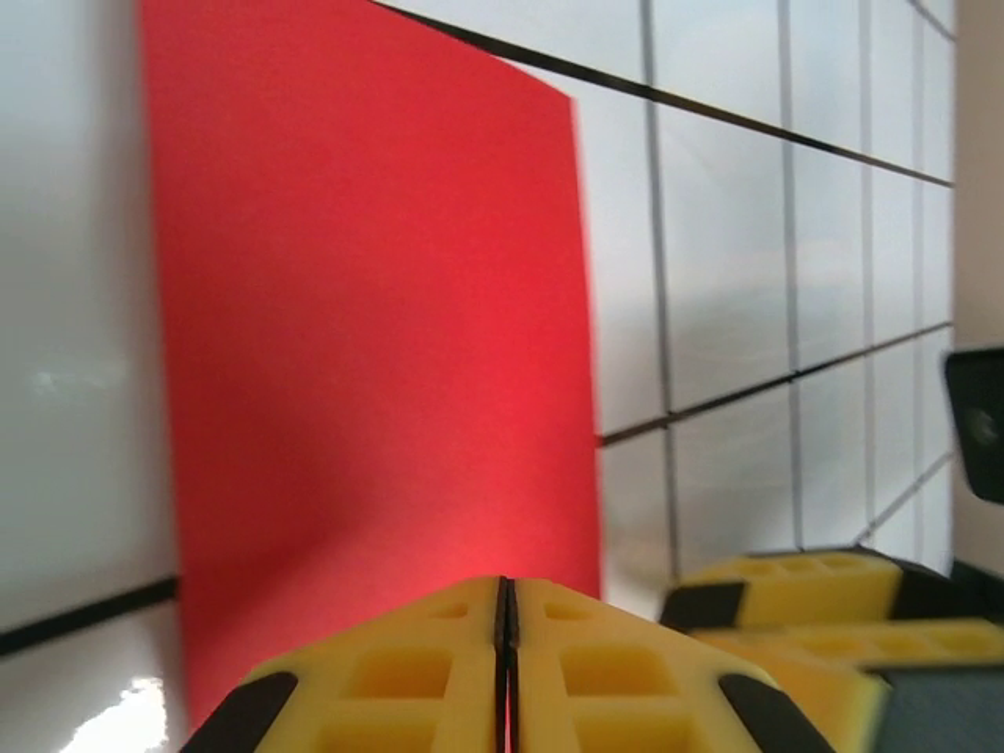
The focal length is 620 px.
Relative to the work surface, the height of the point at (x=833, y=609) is 5.1 cm.
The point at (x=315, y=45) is 0.0 cm above the work surface.
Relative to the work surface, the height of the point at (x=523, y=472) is 0.0 cm.
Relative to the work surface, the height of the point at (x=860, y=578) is 5.6 cm.
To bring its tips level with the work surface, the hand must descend 4.1 cm.
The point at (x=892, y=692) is 7.8 cm above the work surface.
